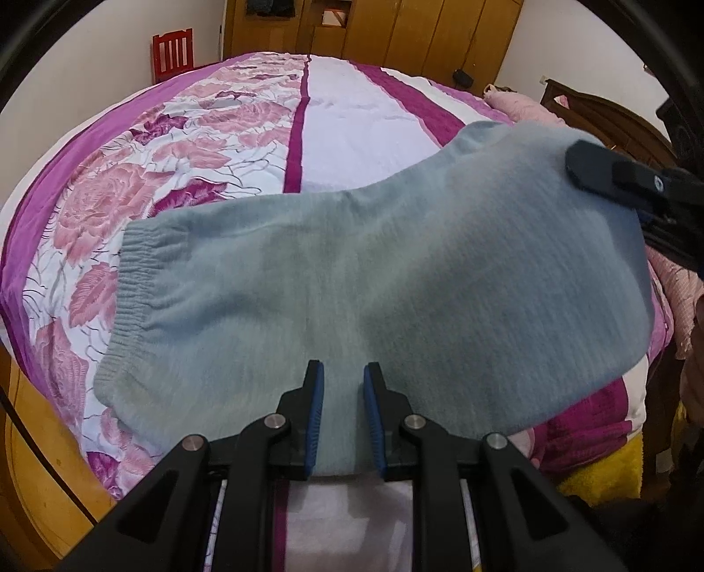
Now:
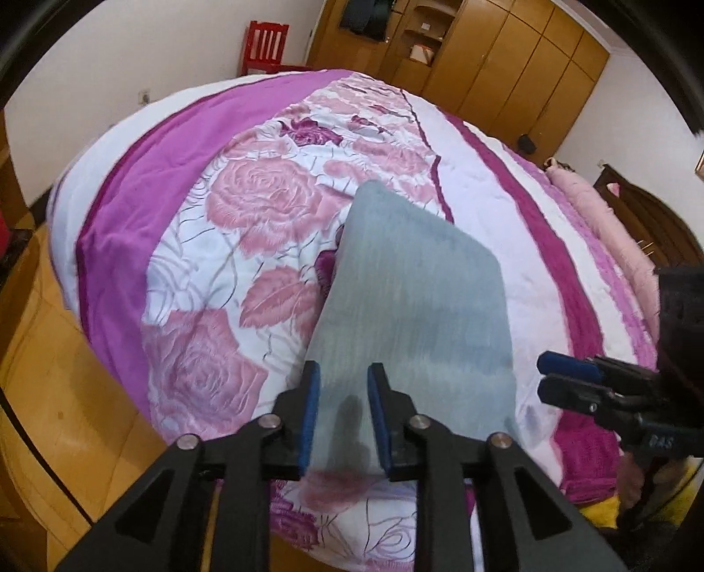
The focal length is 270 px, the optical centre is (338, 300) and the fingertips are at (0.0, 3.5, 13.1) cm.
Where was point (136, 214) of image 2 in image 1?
[17, 263]
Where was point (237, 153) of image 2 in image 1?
[83, 177]
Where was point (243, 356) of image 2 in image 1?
[73, 353]
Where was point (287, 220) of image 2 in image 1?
[106, 220]
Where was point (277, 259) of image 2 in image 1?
[93, 259]
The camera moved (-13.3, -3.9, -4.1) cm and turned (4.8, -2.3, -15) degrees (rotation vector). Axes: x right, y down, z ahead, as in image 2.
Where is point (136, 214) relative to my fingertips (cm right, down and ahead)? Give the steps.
Same point in image 1: (17, 263)
Lens distortion: too large to triangulate
Depth ≈ 17.7 cm
Right of the camera ≈ -17.7 cm
Down from the camera ≈ -7.4 cm
From the fingertips = (right, down, depth) − fingertips = (-17.7, -7.4, 17.7) − (0.0, 3.5, 13.1) = (-17.7, -10.9, 4.6) cm
Would the fingertips close on that exact spot? no
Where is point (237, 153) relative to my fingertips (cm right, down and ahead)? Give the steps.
Same point in image 1: (83, 177)
Lens distortion: too large to triangulate
Depth ≈ 23.6 cm
Right of the camera ≈ -10.5 cm
Down from the camera ≈ -15.3 cm
From the fingertips = (right, down, depth) − fingertips = (-10.5, -15.3, 23.6) − (0.0, 3.5, 13.1) = (-10.5, -18.8, 10.5) cm
Would the fingertips close on that exact spot? no
